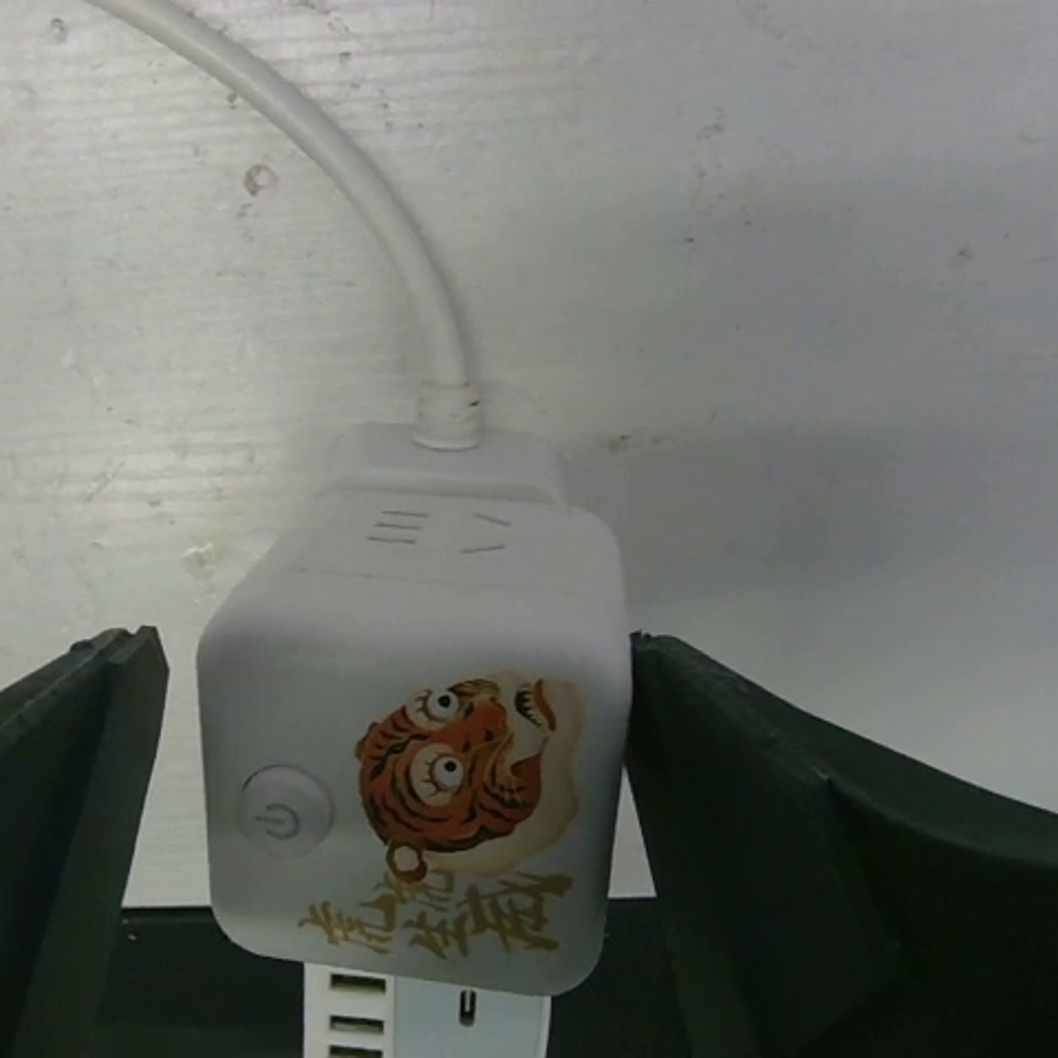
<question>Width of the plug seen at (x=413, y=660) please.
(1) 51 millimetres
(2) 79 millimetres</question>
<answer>1</answer>
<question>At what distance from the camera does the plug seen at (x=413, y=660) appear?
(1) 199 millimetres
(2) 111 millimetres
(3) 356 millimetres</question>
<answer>2</answer>
